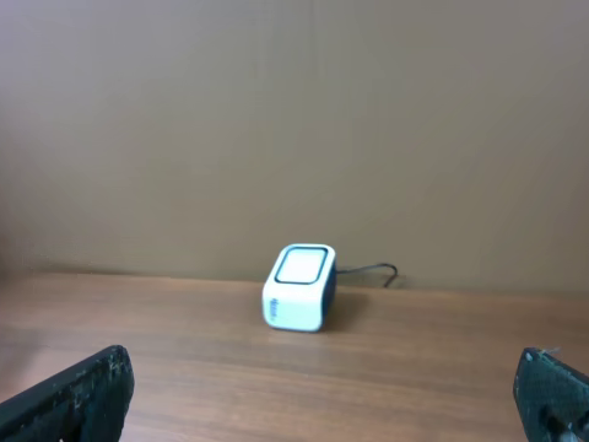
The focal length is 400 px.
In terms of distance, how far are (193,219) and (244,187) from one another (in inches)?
5.30

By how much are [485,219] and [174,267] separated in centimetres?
59.5

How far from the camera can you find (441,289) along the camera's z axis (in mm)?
642

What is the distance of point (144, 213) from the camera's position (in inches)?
32.07

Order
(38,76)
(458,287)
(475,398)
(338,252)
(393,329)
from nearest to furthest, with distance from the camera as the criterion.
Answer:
(475,398), (393,329), (458,287), (338,252), (38,76)

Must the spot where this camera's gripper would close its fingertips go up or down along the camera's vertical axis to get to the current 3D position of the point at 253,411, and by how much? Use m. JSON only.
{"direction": "down", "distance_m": 0.171}

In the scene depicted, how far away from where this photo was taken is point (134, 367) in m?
0.54

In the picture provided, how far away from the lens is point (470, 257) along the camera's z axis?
2.000 feet

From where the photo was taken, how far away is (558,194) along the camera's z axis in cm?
53.7

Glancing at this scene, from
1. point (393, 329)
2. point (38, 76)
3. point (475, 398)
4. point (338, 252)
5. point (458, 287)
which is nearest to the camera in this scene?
point (475, 398)

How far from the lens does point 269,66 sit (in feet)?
2.06

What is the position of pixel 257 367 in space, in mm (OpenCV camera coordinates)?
(-46, 185, 505)

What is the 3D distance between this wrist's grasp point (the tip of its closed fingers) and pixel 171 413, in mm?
421

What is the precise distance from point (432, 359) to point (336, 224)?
0.906 ft

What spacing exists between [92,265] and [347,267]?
585mm

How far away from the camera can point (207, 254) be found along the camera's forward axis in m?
0.79

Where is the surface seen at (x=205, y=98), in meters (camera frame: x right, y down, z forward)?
(-0.149, -0.207, 0.686)

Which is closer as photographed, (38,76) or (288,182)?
(288,182)

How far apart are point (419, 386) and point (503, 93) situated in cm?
39.8

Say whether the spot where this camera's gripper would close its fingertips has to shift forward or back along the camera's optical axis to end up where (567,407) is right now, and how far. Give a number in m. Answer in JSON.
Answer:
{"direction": "back", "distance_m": 0.023}

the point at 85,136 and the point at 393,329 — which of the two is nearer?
the point at 393,329

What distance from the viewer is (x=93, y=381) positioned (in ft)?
0.27

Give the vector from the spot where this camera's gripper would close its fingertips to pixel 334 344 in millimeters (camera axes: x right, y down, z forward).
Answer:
(47, 130, 433)

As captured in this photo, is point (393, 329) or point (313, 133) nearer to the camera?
point (393, 329)

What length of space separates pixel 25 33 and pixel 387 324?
830 mm

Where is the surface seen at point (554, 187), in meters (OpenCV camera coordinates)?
(0.369, -0.048, 0.536)

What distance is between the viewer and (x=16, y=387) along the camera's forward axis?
53.6 cm
